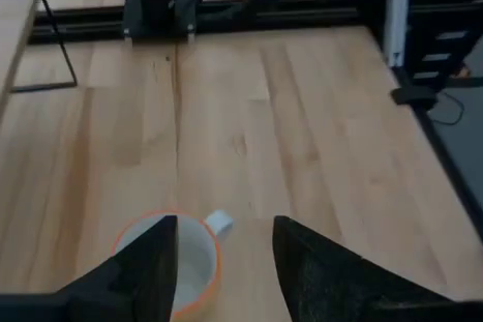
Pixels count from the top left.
Q: How far is the orange-rimmed white mug from where the fingertips are in millimeters?
A: Around 169 mm, I'd say.
